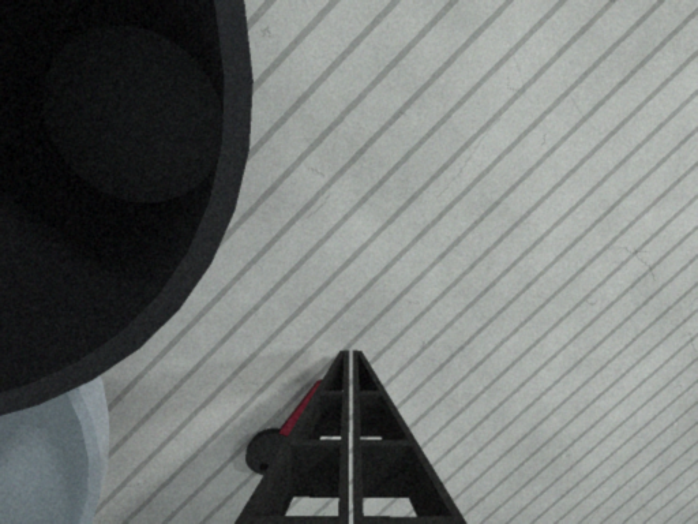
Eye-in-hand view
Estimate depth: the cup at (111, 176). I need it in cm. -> Around 12.1 centimeters.
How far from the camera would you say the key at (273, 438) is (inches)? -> Approximately 6.3 inches.
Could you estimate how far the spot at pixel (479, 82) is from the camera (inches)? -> Approximately 5.4 inches.
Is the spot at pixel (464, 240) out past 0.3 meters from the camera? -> no
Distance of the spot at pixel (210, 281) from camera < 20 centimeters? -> yes
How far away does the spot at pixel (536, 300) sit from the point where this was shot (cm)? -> The spot at pixel (536, 300) sits about 16.8 centimeters away.
